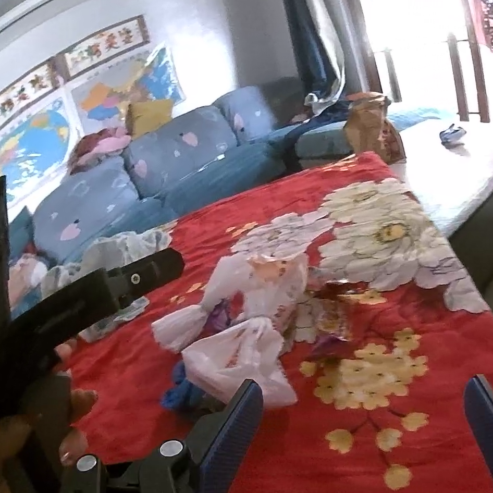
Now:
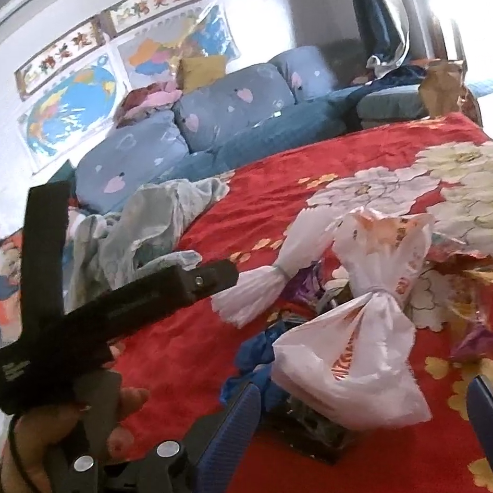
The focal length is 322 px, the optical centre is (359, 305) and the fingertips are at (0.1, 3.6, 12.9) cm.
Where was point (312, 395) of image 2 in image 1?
[209, 384]
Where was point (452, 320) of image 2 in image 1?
[319, 333]
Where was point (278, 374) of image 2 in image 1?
[189, 373]
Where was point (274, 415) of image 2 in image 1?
[193, 408]
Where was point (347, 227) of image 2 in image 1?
[245, 271]
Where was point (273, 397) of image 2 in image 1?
[195, 396]
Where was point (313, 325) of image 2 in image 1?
[212, 340]
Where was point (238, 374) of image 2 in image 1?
[174, 385]
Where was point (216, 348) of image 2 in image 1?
[159, 369]
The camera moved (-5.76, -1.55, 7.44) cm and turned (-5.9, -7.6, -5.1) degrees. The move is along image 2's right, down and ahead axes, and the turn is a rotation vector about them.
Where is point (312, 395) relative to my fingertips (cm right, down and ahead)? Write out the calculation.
Same point in image 1: (209, 384)
Lens distortion: too large to triangulate
Estimated depth ~ 13.6 cm
Right of the camera = (x - centre x) * depth / focal length = (312 - 359) * 13.6 / 322 = -2.0 cm
Down from the camera = (y - centre y) * depth / focal length = (395 - 305) * 13.6 / 322 = 3.8 cm
Offset = (right, down, depth) - fingertips = (-2.0, 3.8, 13.6) - (0.1, 3.6, 12.9) = (-2.1, 0.2, 0.7) cm
Between the fingers? maybe
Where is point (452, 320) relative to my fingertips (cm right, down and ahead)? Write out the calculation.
Same point in image 1: (319, 333)
Lens distortion: small
Corrected for the turn = (319, 333) rotated by (5.9, 7.6, 5.1) degrees = (361, 298)
Parallax in x = 361 - 452 = -91 px
Pixels from centre = 361 - 359 = 2 px
Depth = (focal length * move right - pixels from centre * move ahead) / parallax = (322 * (-5.76) - 2 * 7.44) / (-91) = (-1854.72 - 14.88) / (-91) = -1869.6 / (-91) = 20.5 cm
Right of the camera ~ 6.1 cm
Down from the camera ~ 1.0 cm
Offset = (right, down, depth) - fingertips = (6.1, 1.0, 20.5) - (0.1, 3.6, 12.9) = (6.0, -2.6, 7.6) cm
Between the fingers? no
